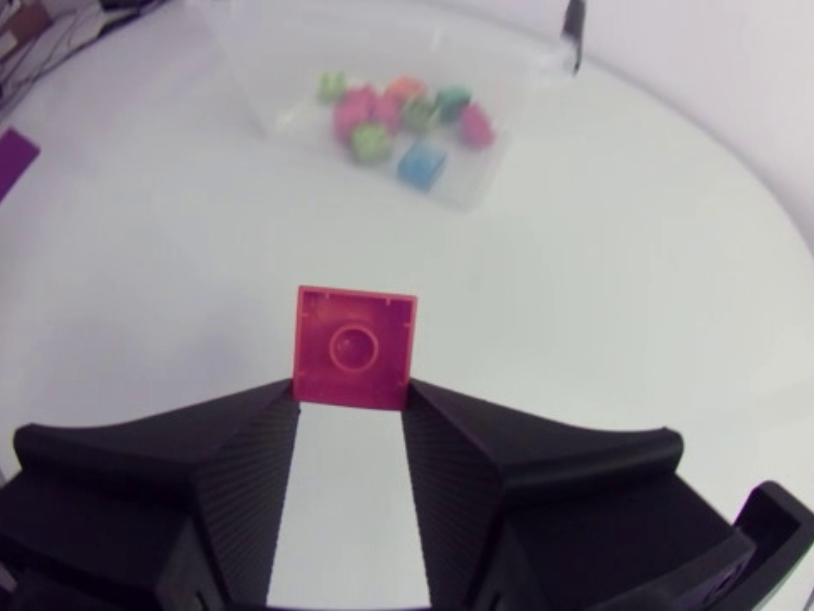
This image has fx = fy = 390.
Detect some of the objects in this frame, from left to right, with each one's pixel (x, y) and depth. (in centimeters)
1. clear plastic bin: [278, 51]; 24.4 cm
2. green cube: [333, 87]; 26.2 cm
3. pink cube: [348, 116]; 28.5 cm
4. pink cube: [365, 95]; 25.4 cm
5. green cube: [370, 143]; 30.3 cm
6. pink cube: [385, 111]; 26.0 cm
7. orange cube: [404, 89]; 23.1 cm
8. blue cube: [421, 165]; 29.7 cm
9. green cube: [421, 114]; 24.6 cm
10. green cube: [451, 100]; 22.0 cm
11. pink cube: [475, 126]; 23.0 cm

